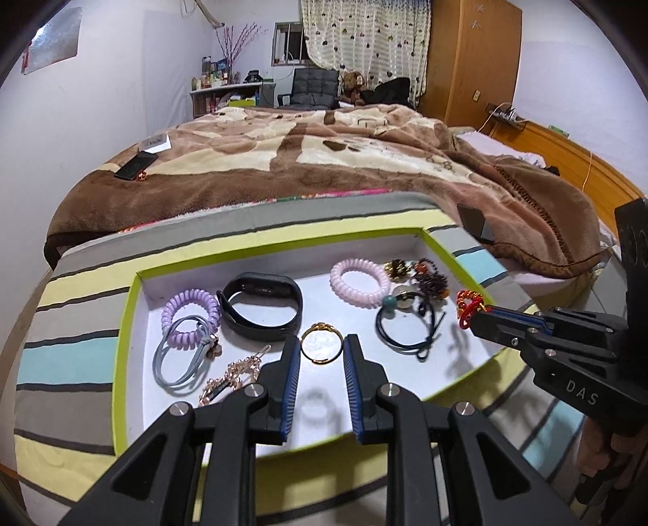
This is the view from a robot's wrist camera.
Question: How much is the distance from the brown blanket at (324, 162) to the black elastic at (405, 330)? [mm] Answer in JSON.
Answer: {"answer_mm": 569}

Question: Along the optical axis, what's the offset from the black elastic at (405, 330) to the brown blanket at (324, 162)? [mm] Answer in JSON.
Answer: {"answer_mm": 440}

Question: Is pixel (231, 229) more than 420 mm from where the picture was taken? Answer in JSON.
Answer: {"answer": false}

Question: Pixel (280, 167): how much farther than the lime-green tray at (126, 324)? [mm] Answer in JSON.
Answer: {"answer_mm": 436}

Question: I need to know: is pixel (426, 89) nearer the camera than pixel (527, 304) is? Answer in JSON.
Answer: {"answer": false}

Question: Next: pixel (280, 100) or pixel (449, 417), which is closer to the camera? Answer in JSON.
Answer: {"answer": "pixel (449, 417)"}

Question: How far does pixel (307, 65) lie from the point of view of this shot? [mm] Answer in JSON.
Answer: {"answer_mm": 1771}

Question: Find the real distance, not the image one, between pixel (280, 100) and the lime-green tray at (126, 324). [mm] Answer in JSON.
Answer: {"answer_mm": 2492}

